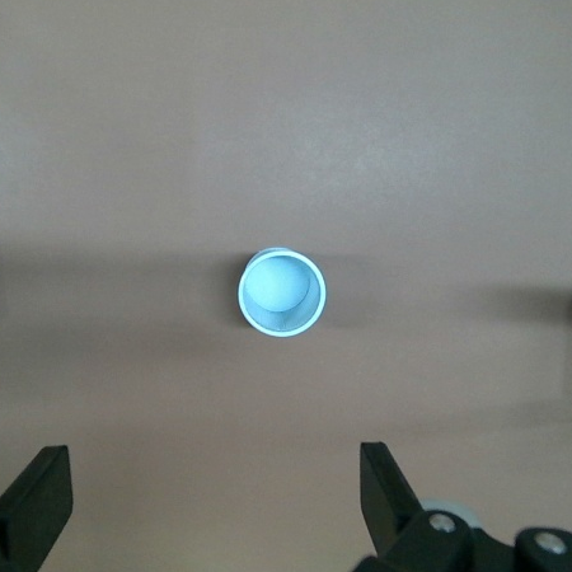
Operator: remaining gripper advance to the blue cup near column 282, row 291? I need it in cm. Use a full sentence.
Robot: Looking down the gripper's axis, the fingertips are behind the blue cup near column 282, row 291 by 43.4 cm.
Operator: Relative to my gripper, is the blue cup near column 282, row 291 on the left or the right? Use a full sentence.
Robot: From the hand's current position, the blue cup near column 282, row 291 is to the right.
